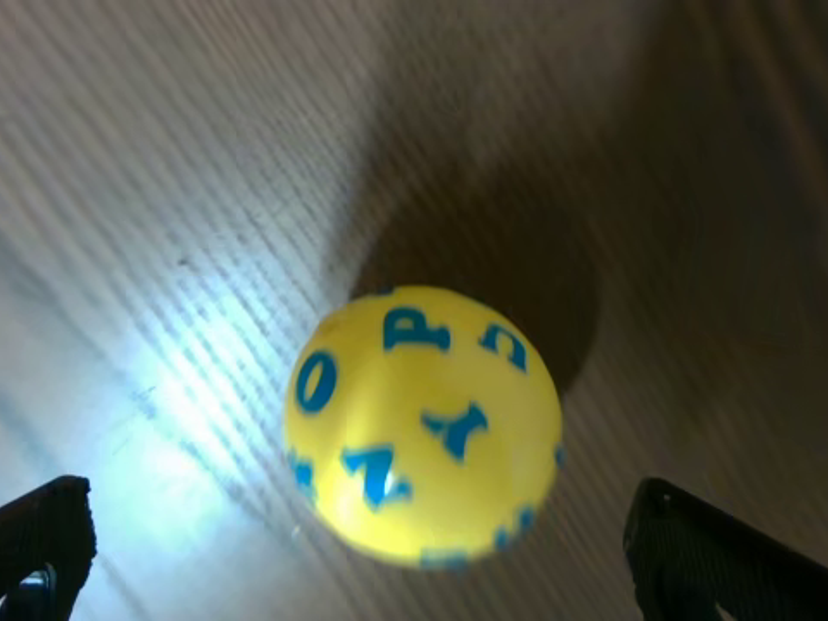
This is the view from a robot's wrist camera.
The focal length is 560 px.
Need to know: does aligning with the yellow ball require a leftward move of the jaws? No
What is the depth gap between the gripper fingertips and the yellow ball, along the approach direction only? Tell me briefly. Still 20 millimeters.
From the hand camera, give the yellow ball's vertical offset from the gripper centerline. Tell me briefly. 7 millimeters up in the wrist view.
